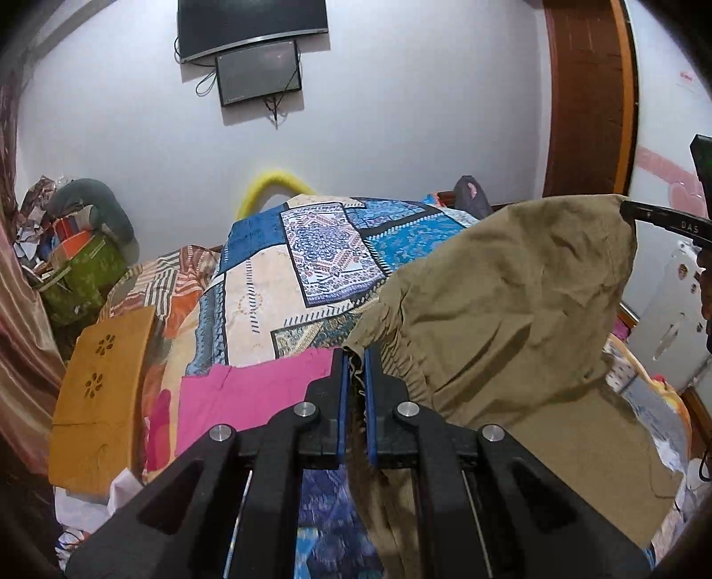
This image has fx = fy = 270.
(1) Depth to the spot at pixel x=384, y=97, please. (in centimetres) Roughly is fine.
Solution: 124 cm
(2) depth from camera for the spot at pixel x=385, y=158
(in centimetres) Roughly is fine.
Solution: 147 cm
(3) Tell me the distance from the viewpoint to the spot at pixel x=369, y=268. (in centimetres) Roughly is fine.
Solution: 58 cm
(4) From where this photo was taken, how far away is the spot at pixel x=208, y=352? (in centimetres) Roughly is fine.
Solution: 45 cm
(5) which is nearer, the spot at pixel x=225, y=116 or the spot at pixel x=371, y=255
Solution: the spot at pixel x=371, y=255
